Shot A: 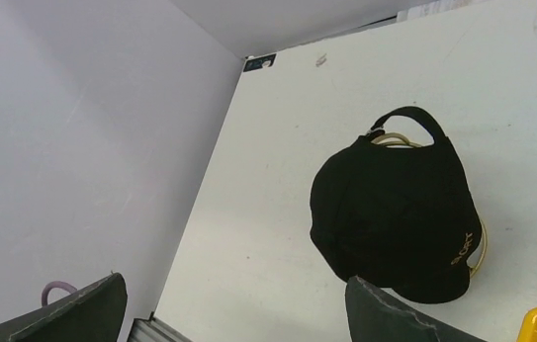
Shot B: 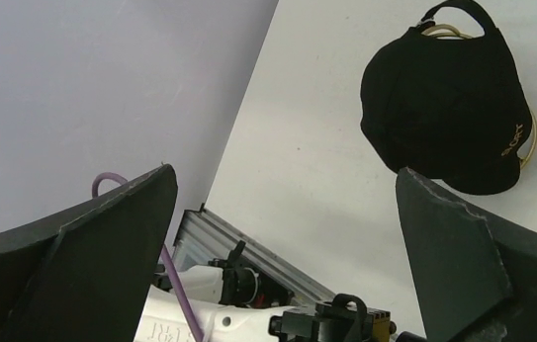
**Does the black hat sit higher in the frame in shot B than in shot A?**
yes

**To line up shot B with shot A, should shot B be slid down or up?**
down

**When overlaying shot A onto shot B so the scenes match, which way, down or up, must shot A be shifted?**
up

